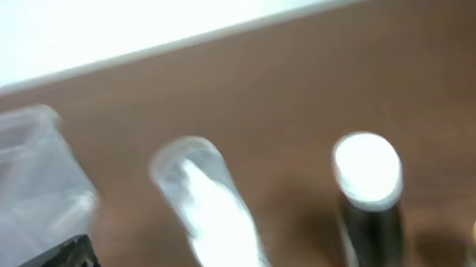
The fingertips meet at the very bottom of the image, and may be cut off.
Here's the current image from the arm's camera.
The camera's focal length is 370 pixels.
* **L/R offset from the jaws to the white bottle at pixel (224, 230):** Left by 22 mm.
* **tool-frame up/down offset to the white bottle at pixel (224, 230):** Down by 43 mm.
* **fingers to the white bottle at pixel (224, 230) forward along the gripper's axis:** 59 mm.
